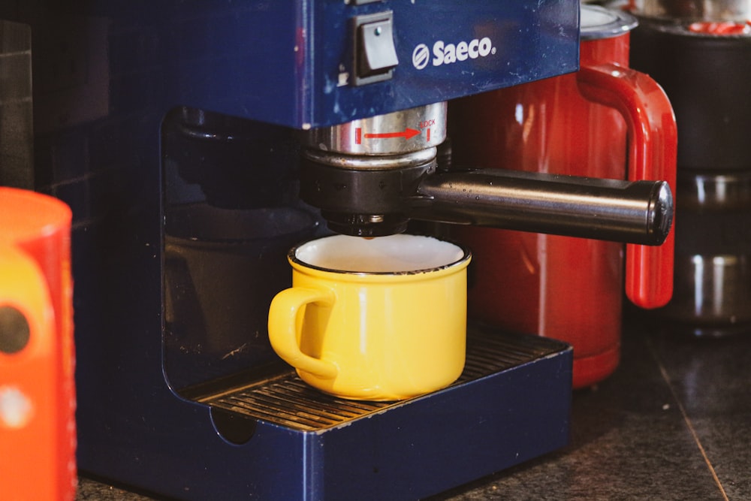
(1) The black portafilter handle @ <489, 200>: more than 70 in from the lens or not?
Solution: No
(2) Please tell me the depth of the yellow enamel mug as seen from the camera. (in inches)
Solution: 43.4 in from the camera.
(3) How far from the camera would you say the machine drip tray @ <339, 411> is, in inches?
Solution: Approximately 43.8 in.
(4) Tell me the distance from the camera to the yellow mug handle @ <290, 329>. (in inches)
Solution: That's 42.7 in.
